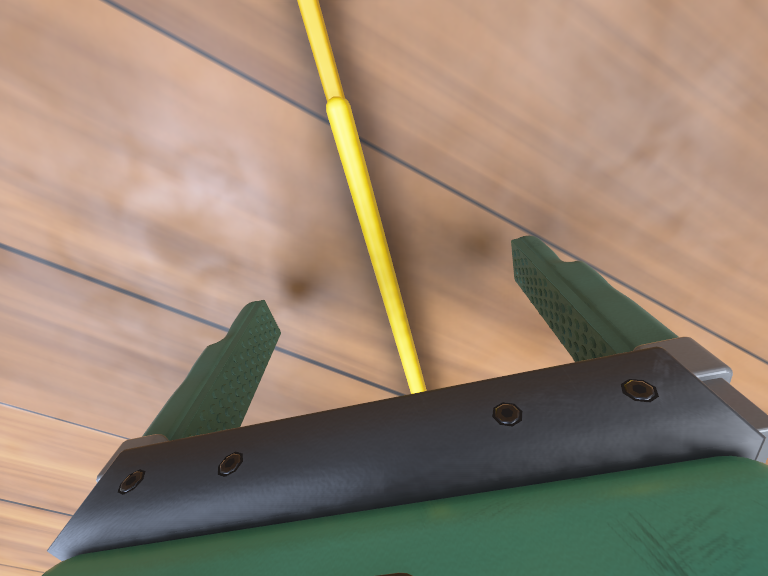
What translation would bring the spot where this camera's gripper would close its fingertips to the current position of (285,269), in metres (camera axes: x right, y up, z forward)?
(-0.050, 0.010, 0.015)

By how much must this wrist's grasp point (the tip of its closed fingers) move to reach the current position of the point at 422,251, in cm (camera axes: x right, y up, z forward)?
(1.7, 1.8, 1.0)

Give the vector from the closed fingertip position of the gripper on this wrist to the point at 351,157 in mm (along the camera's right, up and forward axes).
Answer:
(-14, 49, -27)

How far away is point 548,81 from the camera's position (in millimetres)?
129

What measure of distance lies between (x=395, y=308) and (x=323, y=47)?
104mm

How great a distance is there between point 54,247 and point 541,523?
0.718ft

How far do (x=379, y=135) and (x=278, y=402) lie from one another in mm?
166

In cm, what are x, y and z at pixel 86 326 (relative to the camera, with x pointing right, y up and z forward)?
(-16.2, -2.1, 18.4)

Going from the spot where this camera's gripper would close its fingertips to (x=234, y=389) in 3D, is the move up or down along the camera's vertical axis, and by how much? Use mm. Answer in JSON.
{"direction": "down", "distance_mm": 35}

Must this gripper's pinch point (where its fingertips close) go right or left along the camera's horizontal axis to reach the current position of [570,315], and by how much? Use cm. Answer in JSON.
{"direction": "right", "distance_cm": 5.3}

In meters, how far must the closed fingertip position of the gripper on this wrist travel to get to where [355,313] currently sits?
0.035

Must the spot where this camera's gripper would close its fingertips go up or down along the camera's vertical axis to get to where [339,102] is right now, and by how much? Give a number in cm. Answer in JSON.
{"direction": "up", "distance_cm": 6.5}

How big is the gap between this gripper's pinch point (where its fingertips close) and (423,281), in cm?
2.6

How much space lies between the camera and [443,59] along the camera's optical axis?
0.412 ft

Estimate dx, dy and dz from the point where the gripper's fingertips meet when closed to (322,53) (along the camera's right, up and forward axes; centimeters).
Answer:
(-2.2, 7.9, -4.0)

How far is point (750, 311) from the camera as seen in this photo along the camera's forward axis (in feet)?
0.592

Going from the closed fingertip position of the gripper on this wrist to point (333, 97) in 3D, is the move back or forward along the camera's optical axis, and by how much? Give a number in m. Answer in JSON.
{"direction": "back", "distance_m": 0.035}

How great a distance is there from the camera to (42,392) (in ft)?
0.680

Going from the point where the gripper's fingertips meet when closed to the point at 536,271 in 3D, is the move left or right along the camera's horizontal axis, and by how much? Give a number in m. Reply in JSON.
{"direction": "right", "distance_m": 0.052}

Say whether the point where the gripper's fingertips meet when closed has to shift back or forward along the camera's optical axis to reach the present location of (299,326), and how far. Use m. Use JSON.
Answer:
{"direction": "forward", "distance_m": 0.031}
